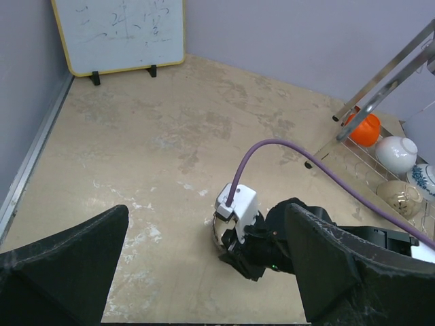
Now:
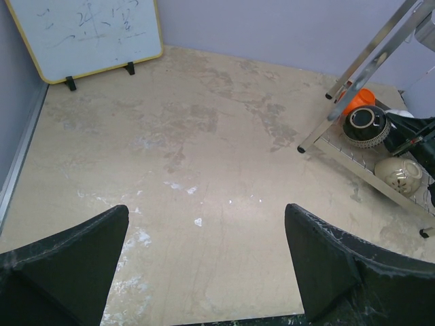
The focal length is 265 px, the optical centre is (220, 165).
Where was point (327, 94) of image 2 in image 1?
[334, 116]
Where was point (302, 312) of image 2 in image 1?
[303, 321]
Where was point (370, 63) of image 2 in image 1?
[383, 88]
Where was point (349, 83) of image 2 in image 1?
[356, 107]
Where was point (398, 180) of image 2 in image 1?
[399, 203]
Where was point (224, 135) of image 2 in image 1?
[237, 143]
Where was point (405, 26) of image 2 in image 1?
[418, 58]
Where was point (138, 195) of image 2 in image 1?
[152, 192]
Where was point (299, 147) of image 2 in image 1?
[306, 163]
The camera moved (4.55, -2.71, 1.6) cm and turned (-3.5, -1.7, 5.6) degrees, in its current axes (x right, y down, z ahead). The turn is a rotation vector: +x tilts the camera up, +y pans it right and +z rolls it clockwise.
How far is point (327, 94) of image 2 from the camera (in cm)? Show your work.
Match in image 1: (334, 116)
Lens distortion: small
Corrected for the turn = (334, 116) rotated by (3.5, 1.7, -5.6) degrees = (339, 87)
Disparity in x = 339 - 327 = 12 px
Pixels from centre = 339 - 220 = 119 px
Depth = (focal length * move right - pixels from centre * move ahead) / disparity = (265 * 4.55 - 119 * 1.6) / 12 = (1205.75 - 190.4) / 12 = 1015.35 / 12 = 84.6 cm
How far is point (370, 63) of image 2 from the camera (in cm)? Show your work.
Match in image 1: (383, 88)
Lens distortion: small
Corrected for the turn = (383, 88) rotated by (3.5, 1.7, -5.6) degrees = (388, 52)
Disparity in x = 388 - 370 = 18 px
Pixels from centre = 388 - 220 = 168 px
Depth = (focal length * move right - pixels from centre * move ahead) / disparity = (265 * 4.55 - 168 * 1.6) / 18 = (1205.75 - 268.8) / 18 = 936.95 / 18 = 52.1 cm
